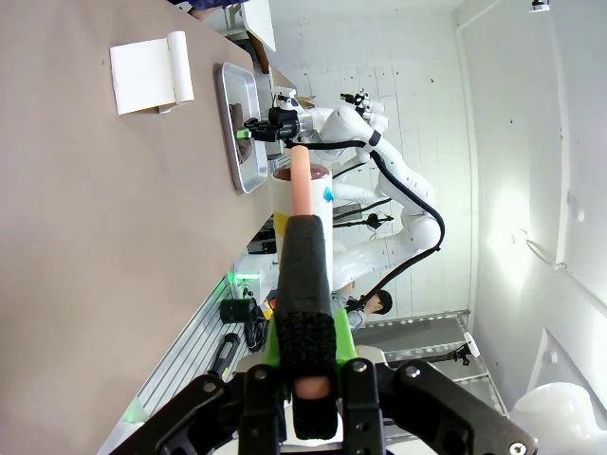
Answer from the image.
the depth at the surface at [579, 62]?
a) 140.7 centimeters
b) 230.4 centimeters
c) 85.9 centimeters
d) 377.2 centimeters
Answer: a) 140.7 centimeters
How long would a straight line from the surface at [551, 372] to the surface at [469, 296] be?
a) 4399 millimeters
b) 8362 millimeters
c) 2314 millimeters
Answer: c) 2314 millimeters
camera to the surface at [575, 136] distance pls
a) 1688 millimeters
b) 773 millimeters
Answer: a) 1688 millimeters
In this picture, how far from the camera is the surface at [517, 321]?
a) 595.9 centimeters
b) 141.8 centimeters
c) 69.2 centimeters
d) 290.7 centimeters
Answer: d) 290.7 centimeters
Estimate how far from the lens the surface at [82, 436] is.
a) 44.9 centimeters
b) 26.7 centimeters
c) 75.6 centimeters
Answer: b) 26.7 centimeters
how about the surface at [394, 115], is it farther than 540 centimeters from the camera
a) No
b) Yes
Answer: a) No
